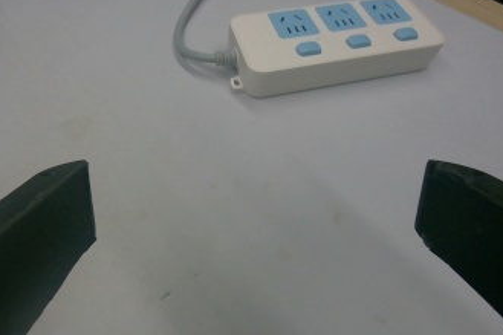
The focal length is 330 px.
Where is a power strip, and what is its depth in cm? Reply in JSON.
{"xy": [335, 40], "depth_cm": 26.0}
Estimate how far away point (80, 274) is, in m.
0.184
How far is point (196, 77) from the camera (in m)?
0.274
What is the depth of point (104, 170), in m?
0.222
